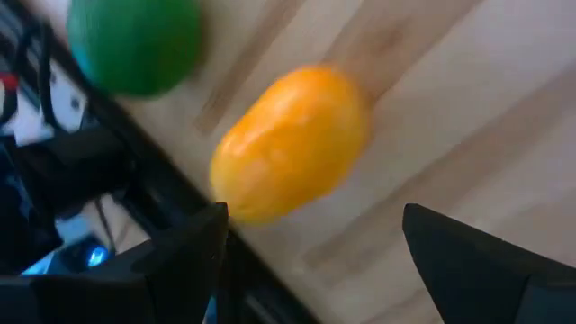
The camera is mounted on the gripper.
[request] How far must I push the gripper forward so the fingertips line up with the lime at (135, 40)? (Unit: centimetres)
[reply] 11.3 cm or so.
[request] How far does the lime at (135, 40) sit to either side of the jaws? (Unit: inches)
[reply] About 4.5 in to the left.
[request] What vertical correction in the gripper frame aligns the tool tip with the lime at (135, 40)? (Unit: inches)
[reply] Shift 2.6 in up.
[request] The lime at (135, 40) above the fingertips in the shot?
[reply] Yes.
